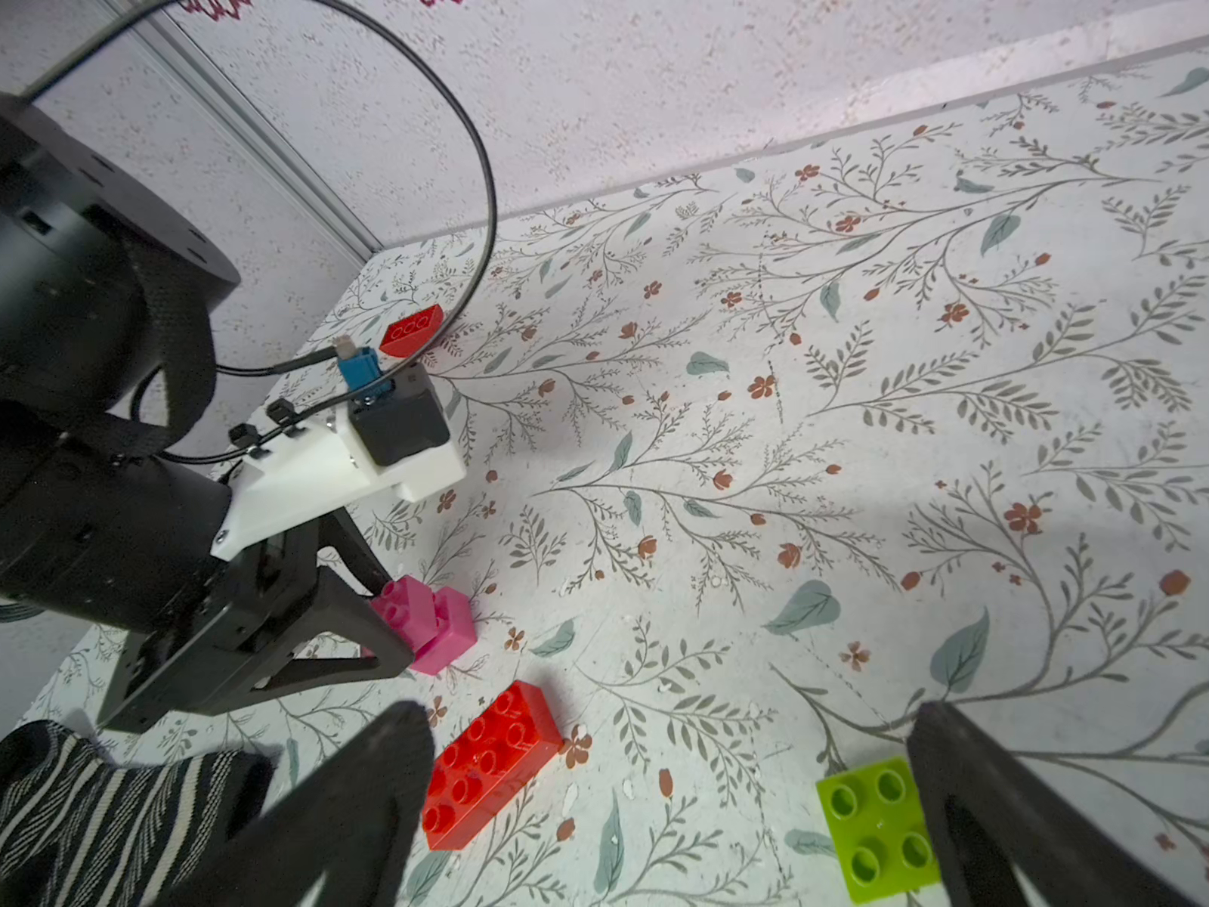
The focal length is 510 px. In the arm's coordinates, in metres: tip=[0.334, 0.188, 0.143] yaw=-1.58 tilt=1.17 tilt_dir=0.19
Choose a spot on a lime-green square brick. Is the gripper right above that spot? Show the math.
Lime-green square brick: at (879, 825)
Spot straight below the gripper: (819, 804)
Offset right in the image ≈ 0.022 m
Offset up in the image ≈ -0.008 m
Image right, in the arm's axes = (cos(yaw), sin(yaw)) = (cos(-1.58), sin(-1.58)) = (-0.009, -1.000)
Image up, in the arm's axes = (-sin(yaw), cos(yaw)) = (1.000, -0.009)
Move = offset right × image right + offset up × image up = 0.022 × (-0.009, -1.000) + (-0.008) × (1.000, -0.009) = (-0.008, -0.022) m
Target = tip + move = (0.334, 0.188) + (-0.008, -0.022) = (0.326, 0.166) m
Length of the move = √((-0.008)² + (-0.022)²) = 0.023 m
Lined up (within 0.02 m)? 0.023 ≥ 0.02, so no
